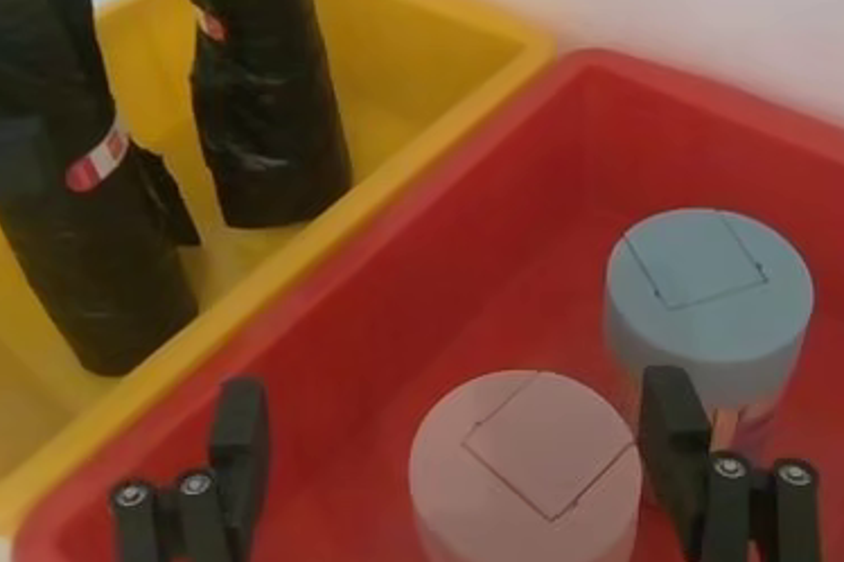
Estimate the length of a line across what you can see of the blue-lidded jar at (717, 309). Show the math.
Real size ≈ 4.9 cm
Edges: (610, 260), (800, 348)
Apparent size = √((800 − 610)² + (348 − 260)²) = 209 px
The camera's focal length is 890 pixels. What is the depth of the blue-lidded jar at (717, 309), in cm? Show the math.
Distance from the camera = focal length × real size / apparent size = 890 × 4.9 / 209 = 20.9 cm
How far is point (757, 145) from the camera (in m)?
0.284
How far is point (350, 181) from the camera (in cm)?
36.4
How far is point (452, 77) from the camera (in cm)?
36.3
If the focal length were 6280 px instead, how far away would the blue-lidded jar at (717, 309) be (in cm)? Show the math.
Distance from the camera = focal length × real size / apparent size = 6280 × 4.9 / 209 = 147.2 cm
